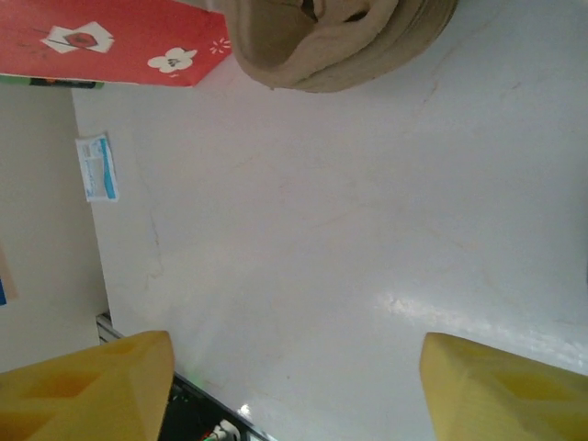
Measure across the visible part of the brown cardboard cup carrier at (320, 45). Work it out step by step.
Actual span: about 9.8 cm
Edges: (232, 45), (427, 45)
Span in the image = 427 - 232 = 195 px
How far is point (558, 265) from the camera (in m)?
0.19
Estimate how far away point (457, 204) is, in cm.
22.0
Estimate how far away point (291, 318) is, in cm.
33.6
